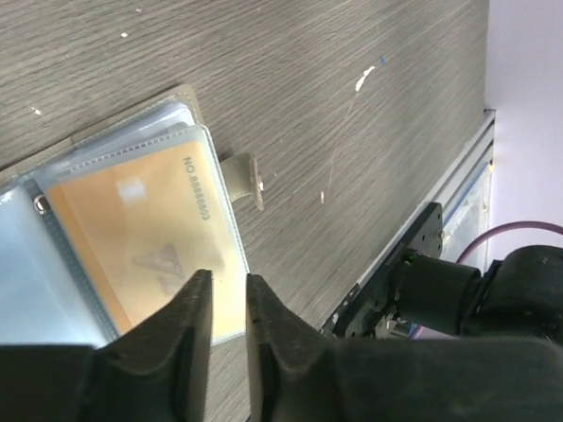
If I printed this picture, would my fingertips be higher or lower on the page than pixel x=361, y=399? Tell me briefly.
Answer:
The fingertips are higher in the picture.
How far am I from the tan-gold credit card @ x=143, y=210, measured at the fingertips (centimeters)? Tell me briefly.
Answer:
That's about 3.9 cm.
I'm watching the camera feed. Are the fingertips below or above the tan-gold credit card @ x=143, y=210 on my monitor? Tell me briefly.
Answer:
In the image, the fingertips are below the tan-gold credit card @ x=143, y=210.
